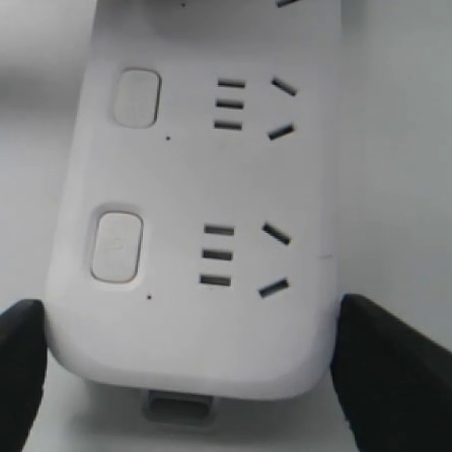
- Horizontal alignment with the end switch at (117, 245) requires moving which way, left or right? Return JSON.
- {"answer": "left"}
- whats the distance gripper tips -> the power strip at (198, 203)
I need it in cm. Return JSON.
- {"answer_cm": 3.7}
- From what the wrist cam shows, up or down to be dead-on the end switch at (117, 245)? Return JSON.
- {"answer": "up"}
